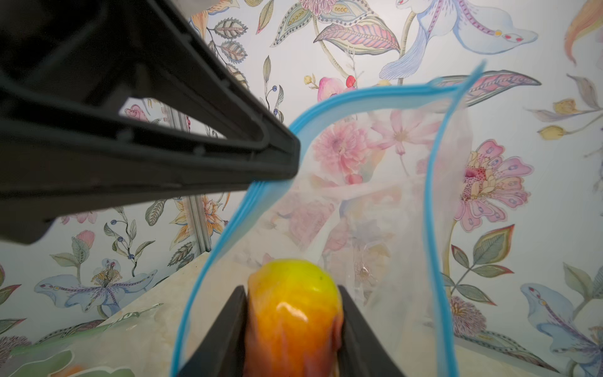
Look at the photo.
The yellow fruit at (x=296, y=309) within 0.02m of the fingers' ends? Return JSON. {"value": false}
